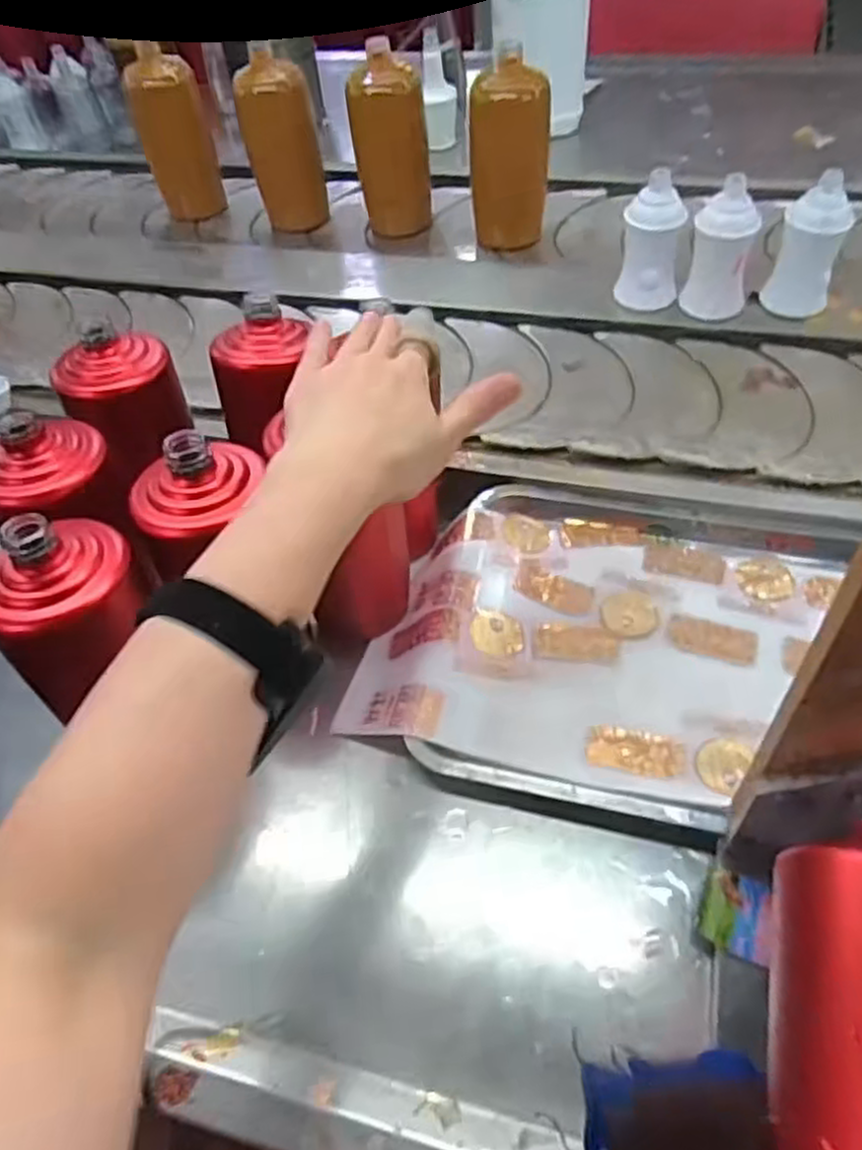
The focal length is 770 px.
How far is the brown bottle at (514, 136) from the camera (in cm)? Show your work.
Opposite edges: (509, 43), (509, 253)
Physical size ≈ 23.1 cm
Size in the image = 253 − 43 = 210 px
Distance = focal length × physical size / size in the image = 770 × 23.1 / 210 = 84.7 cm
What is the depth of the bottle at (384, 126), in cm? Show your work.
Opposite edges: (375, 37), (400, 240)
Physical size ≈ 23.4 cm
Size in the image = √((400 − 375)² + (240 − 37)²) = 205 px
Distance = focal length × physical size / size in the image = 770 × 23.4 / 205 = 87.9 cm
